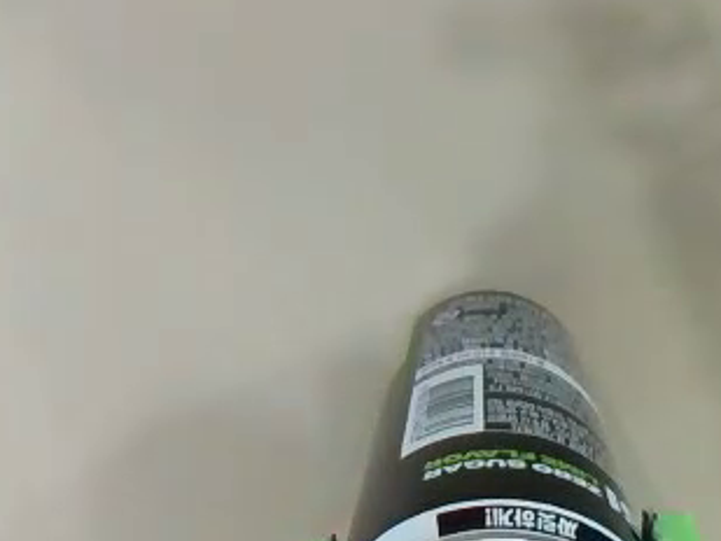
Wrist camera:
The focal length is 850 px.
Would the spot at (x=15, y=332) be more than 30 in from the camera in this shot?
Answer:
no
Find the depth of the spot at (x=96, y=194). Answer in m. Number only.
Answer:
0.271
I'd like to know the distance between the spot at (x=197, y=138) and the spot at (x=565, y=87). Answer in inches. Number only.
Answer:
4.5
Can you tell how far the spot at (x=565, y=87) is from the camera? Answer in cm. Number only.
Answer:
24.4
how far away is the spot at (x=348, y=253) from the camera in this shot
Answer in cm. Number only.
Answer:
26.1
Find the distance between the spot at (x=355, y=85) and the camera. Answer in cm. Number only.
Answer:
25.4
